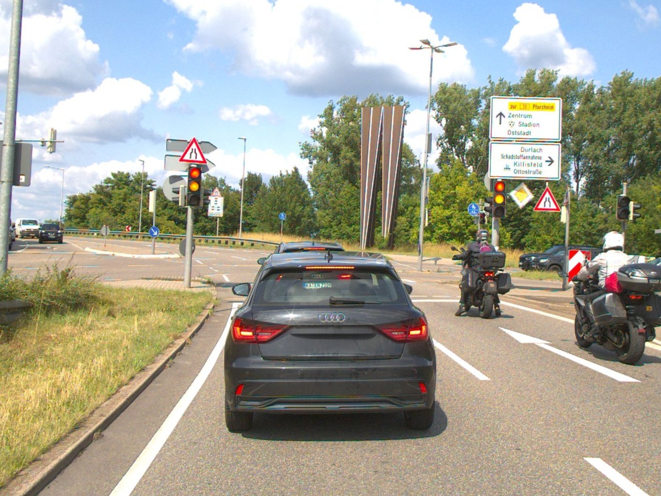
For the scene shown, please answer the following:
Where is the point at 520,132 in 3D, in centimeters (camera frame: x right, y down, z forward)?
(599, -346, 2351)

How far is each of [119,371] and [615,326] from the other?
20.8 feet

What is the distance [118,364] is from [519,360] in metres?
5.01

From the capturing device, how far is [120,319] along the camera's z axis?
40.6 ft

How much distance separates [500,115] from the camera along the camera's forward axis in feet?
77.4

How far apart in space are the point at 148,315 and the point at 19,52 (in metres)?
4.82

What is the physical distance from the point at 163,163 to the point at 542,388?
16.1 meters

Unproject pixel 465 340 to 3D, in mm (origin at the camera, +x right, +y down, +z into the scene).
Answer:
(2068, 1358, 11522)

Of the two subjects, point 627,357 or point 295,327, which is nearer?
point 295,327

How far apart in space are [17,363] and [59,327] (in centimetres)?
268

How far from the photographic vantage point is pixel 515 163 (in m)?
23.5

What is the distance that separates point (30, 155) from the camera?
1092 centimetres

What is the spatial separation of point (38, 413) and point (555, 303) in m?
13.5

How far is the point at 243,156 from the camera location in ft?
197

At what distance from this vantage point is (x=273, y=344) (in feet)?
19.0

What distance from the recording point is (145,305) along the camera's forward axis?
49.1 ft

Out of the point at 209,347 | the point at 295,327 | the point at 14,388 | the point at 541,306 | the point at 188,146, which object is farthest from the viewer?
the point at 188,146

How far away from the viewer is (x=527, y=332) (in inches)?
493

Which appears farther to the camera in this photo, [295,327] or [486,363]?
[486,363]

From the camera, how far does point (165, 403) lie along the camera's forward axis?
7.12m

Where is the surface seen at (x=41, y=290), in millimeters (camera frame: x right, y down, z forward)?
(-4404, 610, 11447)

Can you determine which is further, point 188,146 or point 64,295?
point 188,146

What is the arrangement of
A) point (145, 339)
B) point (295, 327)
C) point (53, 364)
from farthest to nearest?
point (145, 339), point (53, 364), point (295, 327)
